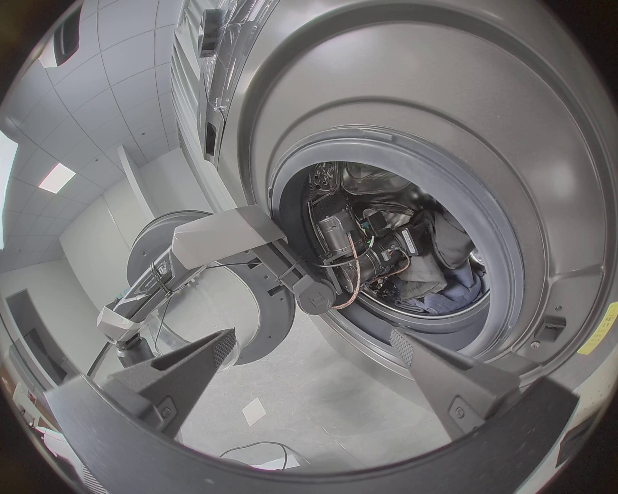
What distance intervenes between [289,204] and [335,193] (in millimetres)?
309

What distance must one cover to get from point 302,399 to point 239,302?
437mm

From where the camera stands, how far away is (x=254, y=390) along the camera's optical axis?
1.790 feet

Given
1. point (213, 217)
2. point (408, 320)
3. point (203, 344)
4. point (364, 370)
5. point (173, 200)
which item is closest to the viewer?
point (203, 344)

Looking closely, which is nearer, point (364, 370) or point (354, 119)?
point (354, 119)

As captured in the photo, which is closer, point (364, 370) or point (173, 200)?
point (364, 370)

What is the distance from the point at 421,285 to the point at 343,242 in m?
0.189

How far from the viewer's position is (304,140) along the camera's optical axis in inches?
4.81

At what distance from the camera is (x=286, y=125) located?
0.427 feet

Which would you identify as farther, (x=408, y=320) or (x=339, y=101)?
(x=408, y=320)

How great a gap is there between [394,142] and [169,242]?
1.298 ft

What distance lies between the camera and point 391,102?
66 mm

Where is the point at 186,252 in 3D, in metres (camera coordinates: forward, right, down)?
(0.190, -0.160, 0.009)

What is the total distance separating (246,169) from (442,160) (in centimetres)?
24.5

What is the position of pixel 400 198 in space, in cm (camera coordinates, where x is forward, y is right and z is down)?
(37.1, 22.4, -11.7)

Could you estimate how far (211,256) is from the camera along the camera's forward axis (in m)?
0.196

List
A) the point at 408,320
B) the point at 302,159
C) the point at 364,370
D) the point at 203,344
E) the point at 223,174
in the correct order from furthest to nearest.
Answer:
the point at 364,370 > the point at 223,174 > the point at 408,320 > the point at 302,159 > the point at 203,344

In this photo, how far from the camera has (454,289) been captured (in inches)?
9.46

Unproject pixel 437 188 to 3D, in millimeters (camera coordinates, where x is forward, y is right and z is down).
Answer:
(71, 67, -30)

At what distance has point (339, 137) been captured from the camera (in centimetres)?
9.8

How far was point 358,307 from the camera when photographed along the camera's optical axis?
327mm

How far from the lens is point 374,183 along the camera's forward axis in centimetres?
40.8

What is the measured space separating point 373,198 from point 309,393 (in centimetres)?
67.0
